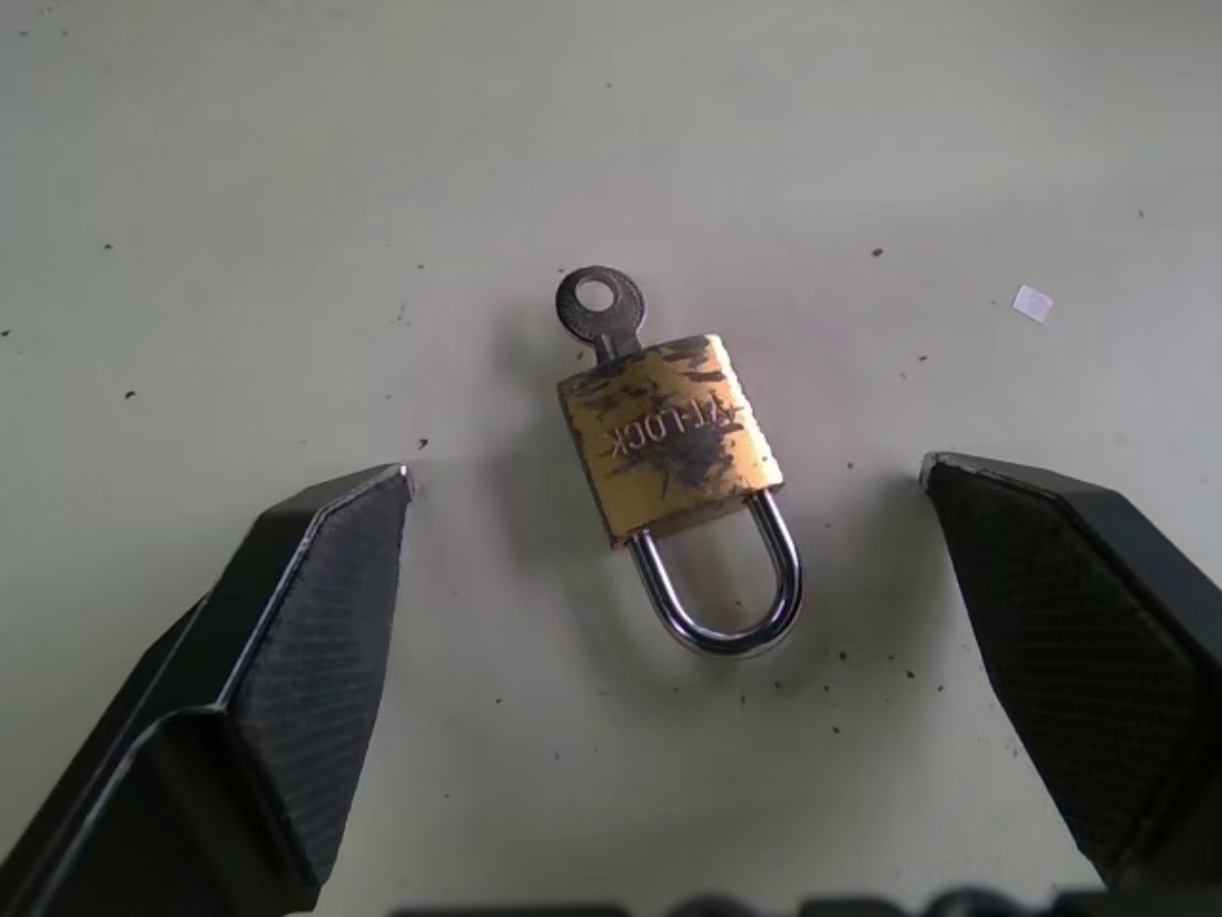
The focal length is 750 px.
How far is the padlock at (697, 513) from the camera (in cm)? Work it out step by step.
Actual size ≈ 5.9 cm
Opposite edges: (600, 269), (754, 654)
Size in the image = sqrt((754 - 600)^2 + (654 - 269)^2) = 415 px
Distance from the camera = focal length * actual size / size in the image = 750 * 5.9 / 415 = 10.7 cm
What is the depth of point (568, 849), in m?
0.090
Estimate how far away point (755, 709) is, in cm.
9.6
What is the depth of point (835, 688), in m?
0.097
